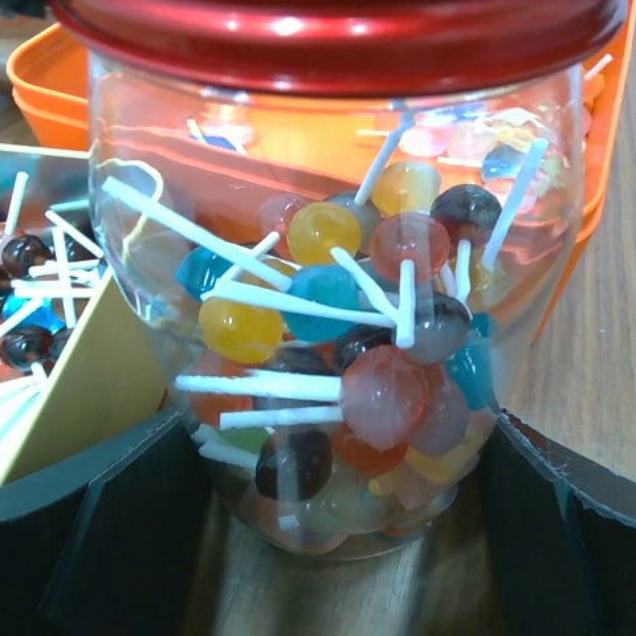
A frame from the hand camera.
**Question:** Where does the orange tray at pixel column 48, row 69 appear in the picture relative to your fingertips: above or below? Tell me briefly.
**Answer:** In the picture, the orange tray at pixel column 48, row 69 is above the fingertips.

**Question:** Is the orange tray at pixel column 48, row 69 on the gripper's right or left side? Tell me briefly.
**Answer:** Confirmed: left.

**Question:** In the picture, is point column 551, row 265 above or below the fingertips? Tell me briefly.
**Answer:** Point column 551, row 265 appears above the fingertips in the picture.

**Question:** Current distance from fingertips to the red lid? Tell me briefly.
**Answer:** Distance is 11.0 cm.

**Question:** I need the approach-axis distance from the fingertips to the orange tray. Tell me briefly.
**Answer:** It's 10.2 cm.

